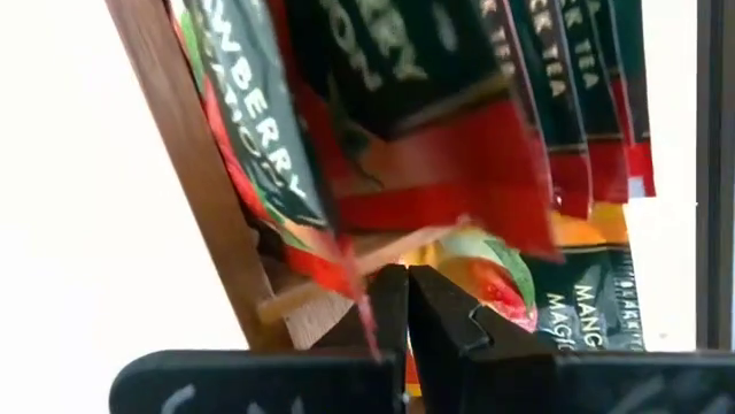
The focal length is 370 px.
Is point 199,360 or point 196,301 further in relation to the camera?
point 196,301

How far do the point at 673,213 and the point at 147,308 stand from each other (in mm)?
293

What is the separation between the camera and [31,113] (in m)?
0.088

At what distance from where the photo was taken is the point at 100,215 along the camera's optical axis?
96 mm

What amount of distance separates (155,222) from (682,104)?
29.8 cm

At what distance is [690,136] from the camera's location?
241 millimetres

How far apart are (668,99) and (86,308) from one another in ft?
0.996

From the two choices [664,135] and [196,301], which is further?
[664,135]

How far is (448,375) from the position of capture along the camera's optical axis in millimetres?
67

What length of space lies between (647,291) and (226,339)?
24.7cm

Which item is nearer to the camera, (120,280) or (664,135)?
(120,280)

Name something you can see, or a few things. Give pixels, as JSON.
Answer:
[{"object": "red sachet", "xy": [270, 151]}]

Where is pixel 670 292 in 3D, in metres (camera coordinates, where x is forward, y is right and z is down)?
(0.243, 0.200, 0.056)

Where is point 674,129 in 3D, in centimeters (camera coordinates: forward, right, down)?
(23.0, 19.2, -5.0)

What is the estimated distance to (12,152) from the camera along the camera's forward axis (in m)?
0.087

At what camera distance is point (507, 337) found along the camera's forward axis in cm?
6.2

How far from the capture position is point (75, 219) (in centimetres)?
9.3

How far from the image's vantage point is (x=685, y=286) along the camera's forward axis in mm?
252
